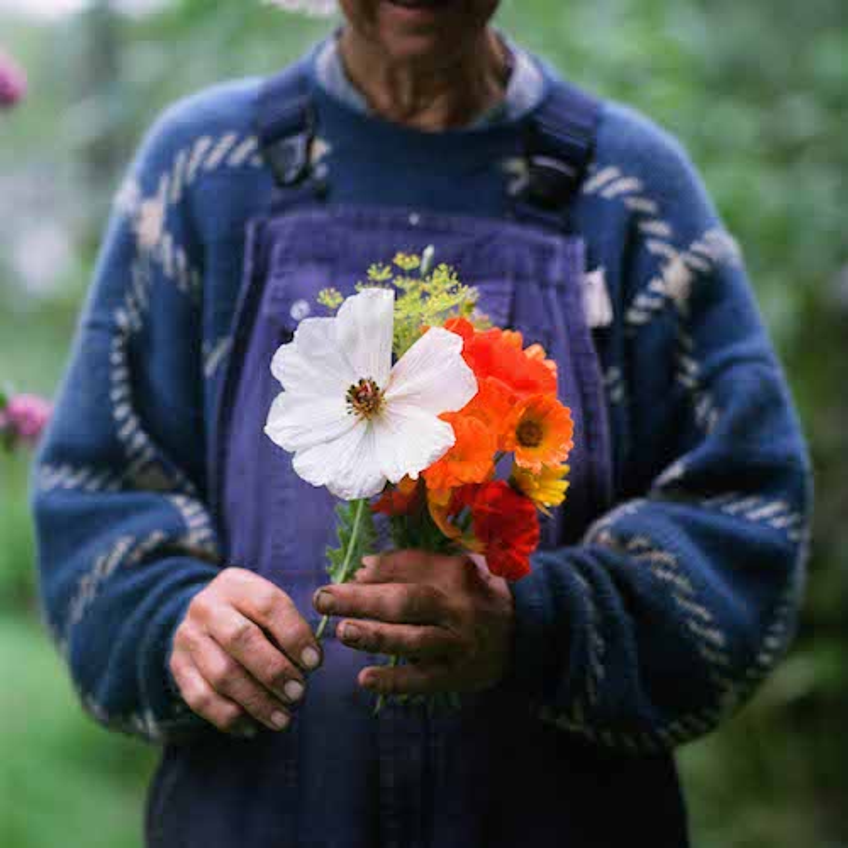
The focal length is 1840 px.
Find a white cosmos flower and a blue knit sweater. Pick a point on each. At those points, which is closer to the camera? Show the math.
White cosmos flower: at (365, 397), depth ≈ 104.5 cm
Blue knit sweater: at (587, 601), depth ≈ 128.0 cm
Comparison: 104.5 < 128.0
Closer to the camera: white cosmos flower
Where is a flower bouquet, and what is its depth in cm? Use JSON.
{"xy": [421, 421], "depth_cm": 103.3}
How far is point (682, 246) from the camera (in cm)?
140.2
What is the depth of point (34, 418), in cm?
149.7
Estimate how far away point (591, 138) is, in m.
1.40
